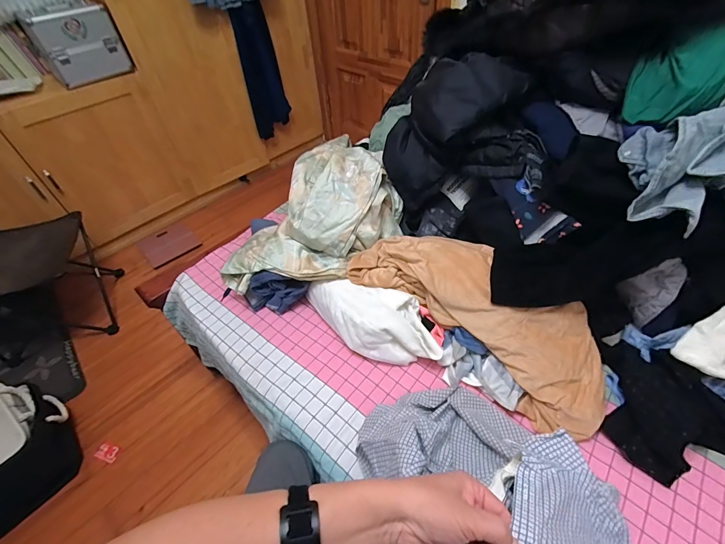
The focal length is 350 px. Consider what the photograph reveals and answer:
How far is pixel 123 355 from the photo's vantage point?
4.698 feet

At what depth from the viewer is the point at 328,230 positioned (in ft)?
2.814

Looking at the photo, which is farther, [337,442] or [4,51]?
[4,51]

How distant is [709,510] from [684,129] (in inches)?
24.03

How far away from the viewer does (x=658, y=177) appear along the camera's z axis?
0.570 meters

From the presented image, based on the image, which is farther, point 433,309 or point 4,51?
point 4,51

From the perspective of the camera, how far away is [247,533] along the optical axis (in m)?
0.315

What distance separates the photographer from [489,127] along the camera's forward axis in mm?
758

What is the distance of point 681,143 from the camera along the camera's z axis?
0.551 metres

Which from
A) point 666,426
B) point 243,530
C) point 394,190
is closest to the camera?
point 243,530

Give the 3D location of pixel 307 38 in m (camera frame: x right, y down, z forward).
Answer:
(-0.333, -1.408, 2.112)

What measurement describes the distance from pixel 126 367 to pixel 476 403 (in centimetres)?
137.5

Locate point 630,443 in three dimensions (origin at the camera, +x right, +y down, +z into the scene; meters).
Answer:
(0.473, 0.303, 0.619)

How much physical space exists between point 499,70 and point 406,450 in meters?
0.753

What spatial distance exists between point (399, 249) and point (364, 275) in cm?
10.0

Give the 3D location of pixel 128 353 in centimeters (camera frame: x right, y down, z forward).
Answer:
(-95.9, 33.5, 143.5)

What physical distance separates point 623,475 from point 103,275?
1937 millimetres

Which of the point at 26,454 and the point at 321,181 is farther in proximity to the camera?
the point at 26,454

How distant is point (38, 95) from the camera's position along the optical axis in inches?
57.21

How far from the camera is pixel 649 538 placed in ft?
1.775

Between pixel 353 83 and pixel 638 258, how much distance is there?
6.467ft

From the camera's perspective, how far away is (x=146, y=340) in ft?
4.803

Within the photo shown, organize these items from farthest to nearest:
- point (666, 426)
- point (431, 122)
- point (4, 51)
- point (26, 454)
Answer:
point (4, 51) > point (26, 454) > point (431, 122) > point (666, 426)
